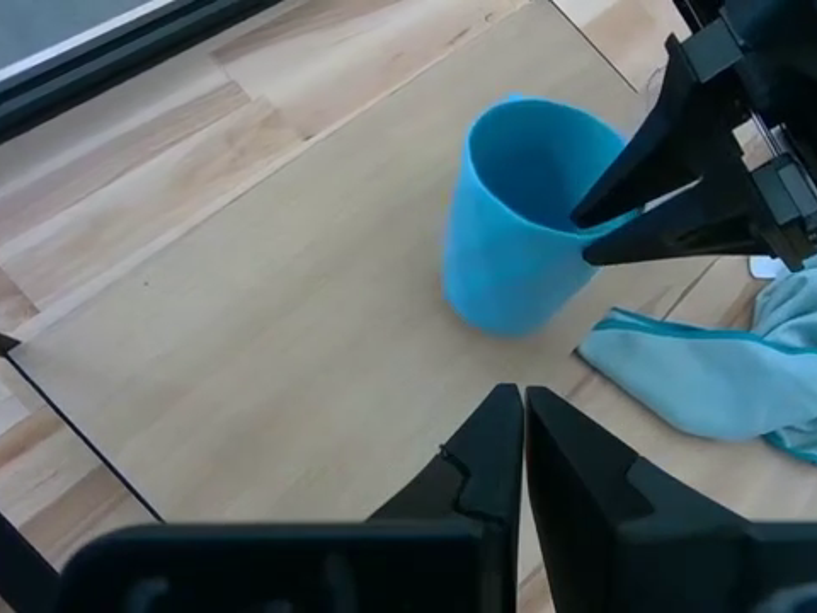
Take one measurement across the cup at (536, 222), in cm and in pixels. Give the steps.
Physical size ≈ 12.0 cm
Edge pixels: (512, 334), (563, 105)
Size in the image = √((563 - 512)² + (334 - 105)²) = 235 px
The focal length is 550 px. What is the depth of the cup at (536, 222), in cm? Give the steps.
Distance = focal length · physical size / size in the image = 550 · 12.0 / 235 = 28.1 cm
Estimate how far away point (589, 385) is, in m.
0.39
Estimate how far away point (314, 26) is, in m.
0.40
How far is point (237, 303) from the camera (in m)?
0.29
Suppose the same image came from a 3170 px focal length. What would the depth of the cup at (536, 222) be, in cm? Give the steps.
Distance = focal length · physical size / size in the image = 3170 · 12.0 / 235 = 161.9 cm
